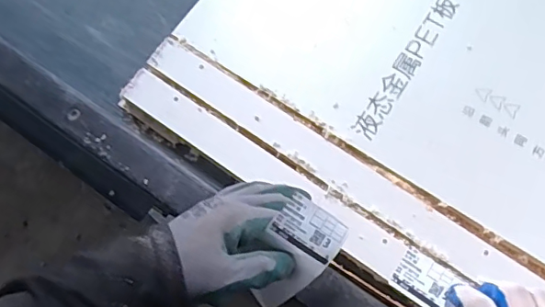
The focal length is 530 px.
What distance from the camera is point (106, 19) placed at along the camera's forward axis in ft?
1.915

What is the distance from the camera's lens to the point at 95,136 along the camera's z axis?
510 mm

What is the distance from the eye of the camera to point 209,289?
0.385 m

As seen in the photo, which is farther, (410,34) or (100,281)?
(410,34)

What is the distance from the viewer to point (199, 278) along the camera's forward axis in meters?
0.385

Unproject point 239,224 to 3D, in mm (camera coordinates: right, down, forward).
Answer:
(-25, 54, 404)

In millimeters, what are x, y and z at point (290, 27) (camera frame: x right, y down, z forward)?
(19, -132, 548)

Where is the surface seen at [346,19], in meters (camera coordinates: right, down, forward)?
(0.078, -0.140, 0.550)

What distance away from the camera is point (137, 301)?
1.235 ft

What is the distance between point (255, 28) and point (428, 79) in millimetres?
185

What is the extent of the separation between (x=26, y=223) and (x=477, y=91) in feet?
4.153

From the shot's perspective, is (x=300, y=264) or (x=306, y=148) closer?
(x=300, y=264)

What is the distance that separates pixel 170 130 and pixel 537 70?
372 millimetres

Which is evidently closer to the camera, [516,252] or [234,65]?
[516,252]

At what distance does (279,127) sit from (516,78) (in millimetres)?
244

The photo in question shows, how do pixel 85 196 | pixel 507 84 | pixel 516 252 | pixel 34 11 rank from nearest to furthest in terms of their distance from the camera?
pixel 516 252
pixel 507 84
pixel 34 11
pixel 85 196

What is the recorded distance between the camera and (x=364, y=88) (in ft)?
1.719

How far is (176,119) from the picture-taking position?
1.710ft

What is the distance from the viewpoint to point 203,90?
52.9 cm

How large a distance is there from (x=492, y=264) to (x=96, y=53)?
445mm

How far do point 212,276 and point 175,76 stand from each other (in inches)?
9.03

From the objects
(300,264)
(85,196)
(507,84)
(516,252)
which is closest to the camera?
(300,264)

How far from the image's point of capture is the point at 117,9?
0.588 meters
